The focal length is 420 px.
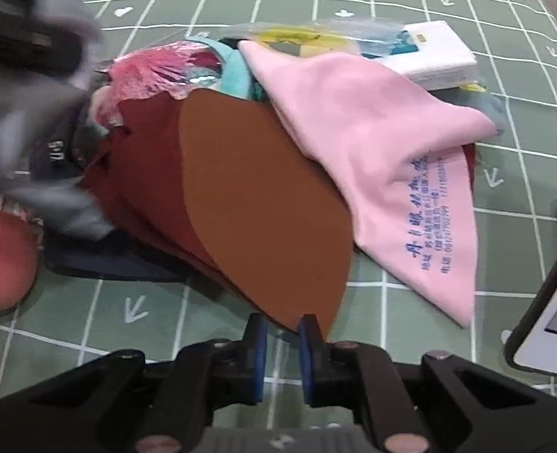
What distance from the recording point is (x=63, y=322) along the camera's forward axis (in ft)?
0.615

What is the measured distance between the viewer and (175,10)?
30.3 centimetres

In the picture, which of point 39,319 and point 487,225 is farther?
point 487,225

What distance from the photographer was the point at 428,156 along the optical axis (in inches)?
8.07

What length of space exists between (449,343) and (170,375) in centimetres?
14.2

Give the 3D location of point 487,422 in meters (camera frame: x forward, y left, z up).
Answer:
(0.062, -0.037, -0.035)

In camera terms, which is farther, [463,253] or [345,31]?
[345,31]

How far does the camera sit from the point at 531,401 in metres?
0.068

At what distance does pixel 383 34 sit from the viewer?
0.717 feet

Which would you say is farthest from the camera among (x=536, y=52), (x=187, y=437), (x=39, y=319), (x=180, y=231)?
(x=536, y=52)

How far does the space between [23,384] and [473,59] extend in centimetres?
28.2

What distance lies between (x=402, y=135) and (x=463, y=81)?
0.048m

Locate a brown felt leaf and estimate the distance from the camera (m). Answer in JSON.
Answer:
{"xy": [262, 205], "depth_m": 0.184}

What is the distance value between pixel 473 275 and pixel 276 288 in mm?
95

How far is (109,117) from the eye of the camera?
0.669ft

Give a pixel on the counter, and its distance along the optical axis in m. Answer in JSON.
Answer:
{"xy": [403, 296], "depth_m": 0.192}

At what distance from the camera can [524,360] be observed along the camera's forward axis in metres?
0.152

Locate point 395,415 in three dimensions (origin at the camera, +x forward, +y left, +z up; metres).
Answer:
(0.069, -0.021, -0.034)

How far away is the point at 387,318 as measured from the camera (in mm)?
187
